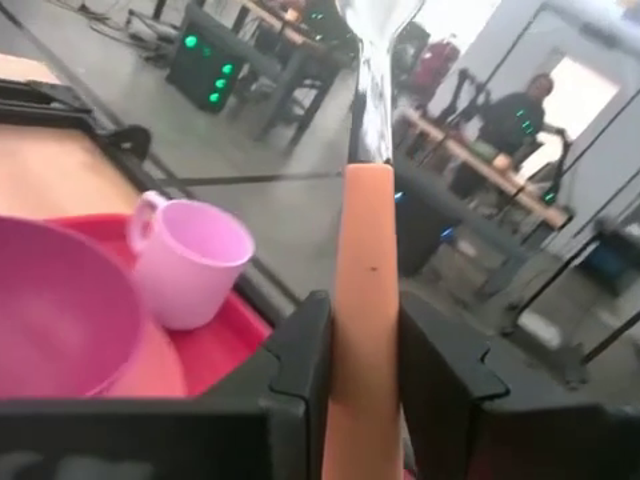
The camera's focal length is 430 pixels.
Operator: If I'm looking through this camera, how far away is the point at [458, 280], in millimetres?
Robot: 3242
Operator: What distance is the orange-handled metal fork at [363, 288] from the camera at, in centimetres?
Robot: 9.3
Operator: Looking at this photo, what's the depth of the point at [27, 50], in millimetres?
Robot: 2578
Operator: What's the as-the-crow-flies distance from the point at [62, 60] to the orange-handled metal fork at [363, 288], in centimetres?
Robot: 334.6
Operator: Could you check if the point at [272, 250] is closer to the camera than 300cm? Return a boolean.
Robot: true
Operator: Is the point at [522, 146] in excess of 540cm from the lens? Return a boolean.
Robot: false
